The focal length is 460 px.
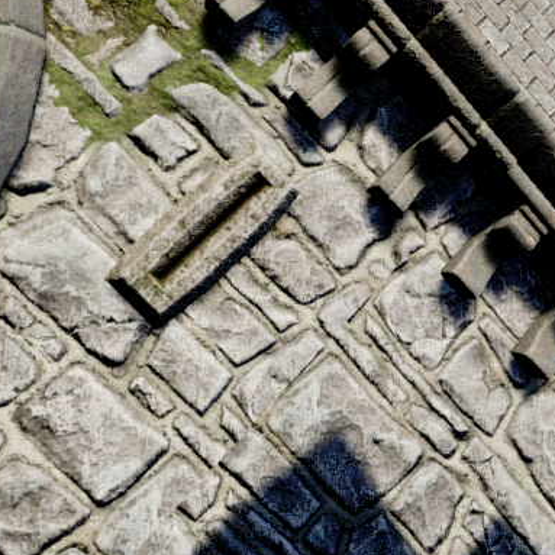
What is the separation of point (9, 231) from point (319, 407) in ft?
8.80

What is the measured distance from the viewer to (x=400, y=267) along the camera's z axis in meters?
4.01

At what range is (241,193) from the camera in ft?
11.7

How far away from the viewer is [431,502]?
4.13m

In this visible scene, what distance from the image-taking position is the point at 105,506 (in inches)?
138

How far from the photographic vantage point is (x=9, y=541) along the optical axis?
11.1 feet

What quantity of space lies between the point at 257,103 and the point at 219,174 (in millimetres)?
691

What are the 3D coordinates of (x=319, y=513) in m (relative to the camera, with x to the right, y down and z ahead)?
(0.34, 1.84, 3.91)

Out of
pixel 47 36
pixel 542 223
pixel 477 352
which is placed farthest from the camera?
pixel 477 352

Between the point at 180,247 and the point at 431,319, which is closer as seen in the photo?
the point at 180,247

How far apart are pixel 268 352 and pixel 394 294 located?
1.19 meters

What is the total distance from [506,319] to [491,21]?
2.59 m

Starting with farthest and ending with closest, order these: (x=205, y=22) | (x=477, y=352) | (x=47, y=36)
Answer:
(x=477, y=352) → (x=205, y=22) → (x=47, y=36)

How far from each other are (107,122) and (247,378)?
2.22m

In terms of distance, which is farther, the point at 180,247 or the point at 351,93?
the point at 351,93

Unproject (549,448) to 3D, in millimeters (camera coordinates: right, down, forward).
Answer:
(2489, 1529, 4393)

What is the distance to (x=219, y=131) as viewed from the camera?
11.8ft

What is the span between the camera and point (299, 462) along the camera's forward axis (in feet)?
12.7

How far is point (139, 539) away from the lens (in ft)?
11.7

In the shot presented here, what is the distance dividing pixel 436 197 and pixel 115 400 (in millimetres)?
3077

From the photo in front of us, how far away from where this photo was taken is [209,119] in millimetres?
3563

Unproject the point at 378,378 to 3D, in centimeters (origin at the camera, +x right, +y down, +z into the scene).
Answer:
(85, 82, 399)

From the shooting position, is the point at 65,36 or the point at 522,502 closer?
the point at 65,36
